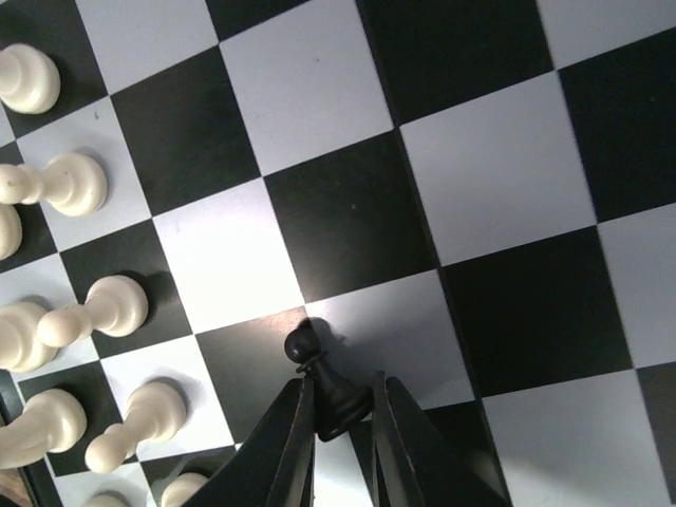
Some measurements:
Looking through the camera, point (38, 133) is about 10.7 cm away.
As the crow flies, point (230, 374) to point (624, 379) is 9.0 cm.
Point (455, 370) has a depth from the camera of 9.3 cm.
